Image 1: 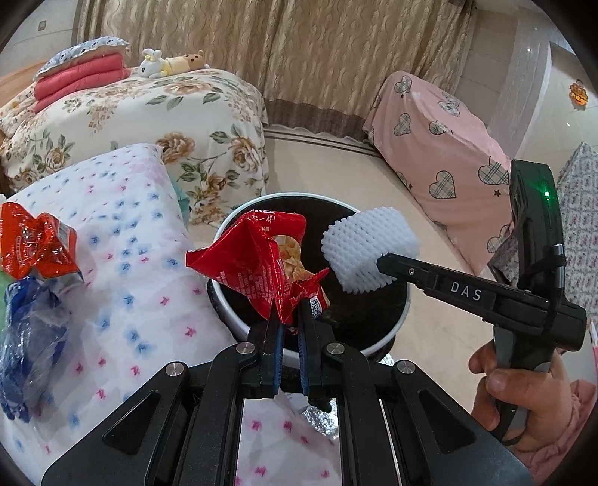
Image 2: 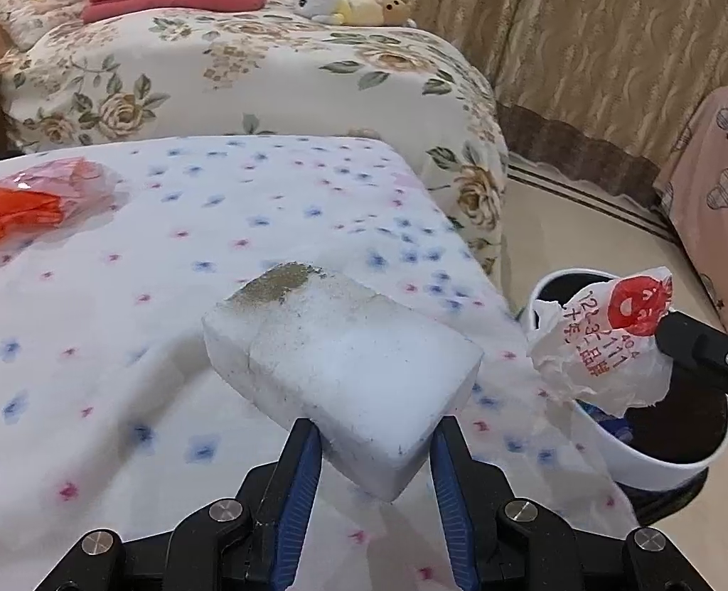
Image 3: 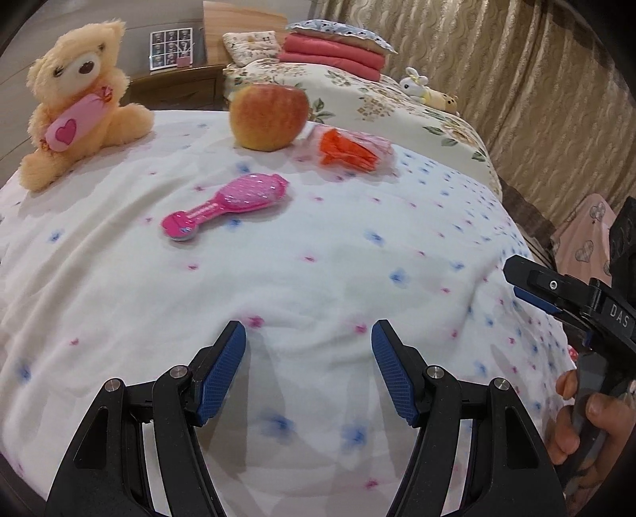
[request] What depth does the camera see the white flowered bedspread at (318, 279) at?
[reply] approx. 6.0 inches
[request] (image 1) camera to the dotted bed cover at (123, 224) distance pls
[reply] approx. 6.7 inches
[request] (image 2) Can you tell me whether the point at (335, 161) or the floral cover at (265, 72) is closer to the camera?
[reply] the point at (335, 161)
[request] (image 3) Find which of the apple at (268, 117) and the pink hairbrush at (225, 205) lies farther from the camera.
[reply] the apple
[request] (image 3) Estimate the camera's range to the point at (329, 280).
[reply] approx. 6.0 inches
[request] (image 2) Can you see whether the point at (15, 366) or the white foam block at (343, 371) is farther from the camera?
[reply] the point at (15, 366)
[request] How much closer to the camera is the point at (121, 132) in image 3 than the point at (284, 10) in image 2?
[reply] 36.4 inches
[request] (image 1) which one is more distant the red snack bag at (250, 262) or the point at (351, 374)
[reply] the red snack bag at (250, 262)
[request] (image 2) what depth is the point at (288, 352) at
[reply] approx. 4.7 inches
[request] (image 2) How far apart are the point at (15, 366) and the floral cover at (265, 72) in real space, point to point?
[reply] approx. 33.1 inches
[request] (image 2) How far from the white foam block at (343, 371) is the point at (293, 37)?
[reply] approx. 39.9 inches
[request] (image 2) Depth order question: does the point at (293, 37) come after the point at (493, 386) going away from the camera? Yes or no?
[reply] yes
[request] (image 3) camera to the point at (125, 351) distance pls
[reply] approx. 3.8 inches
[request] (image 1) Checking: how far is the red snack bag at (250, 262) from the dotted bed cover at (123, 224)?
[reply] approx. 5.6 inches
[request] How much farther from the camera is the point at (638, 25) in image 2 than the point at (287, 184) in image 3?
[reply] 46.6 inches
